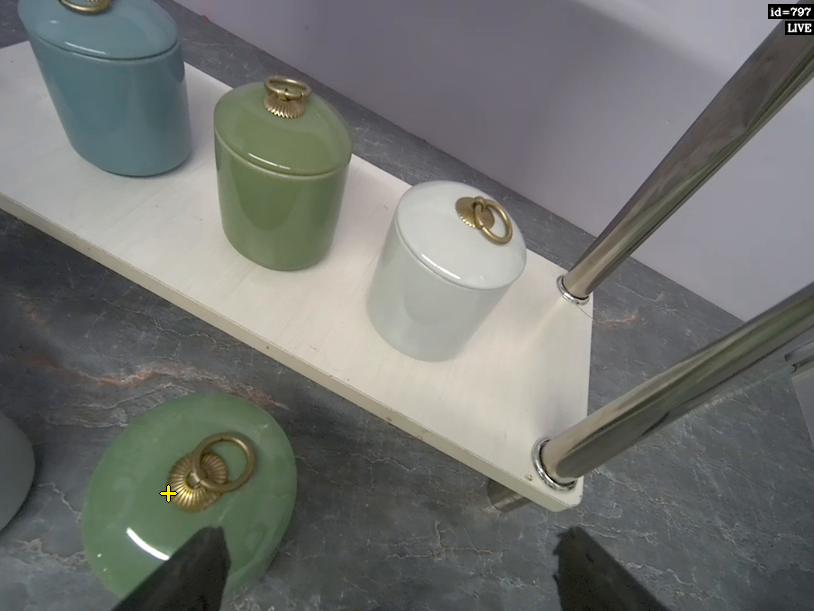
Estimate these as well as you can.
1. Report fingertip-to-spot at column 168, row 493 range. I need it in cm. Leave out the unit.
9.9
